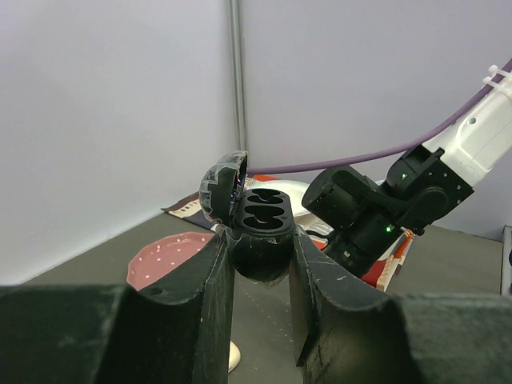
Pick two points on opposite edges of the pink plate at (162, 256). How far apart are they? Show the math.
True size ≈ 16.9 cm
Edges: (126, 279), (198, 233)
Apparent size = √((198 - 126)² + (279 - 233)²) = 85 px
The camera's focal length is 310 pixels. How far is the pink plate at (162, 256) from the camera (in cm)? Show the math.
Depth = focal length · true size / apparent size = 310 · 16.9 / 85 = 61.6 cm
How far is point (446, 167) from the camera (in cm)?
31.5
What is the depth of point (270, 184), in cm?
84.1
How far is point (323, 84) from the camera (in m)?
0.804
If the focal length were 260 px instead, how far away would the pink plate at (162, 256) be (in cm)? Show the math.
Depth = focal length · true size / apparent size = 260 · 16.9 / 85 = 51.7 cm
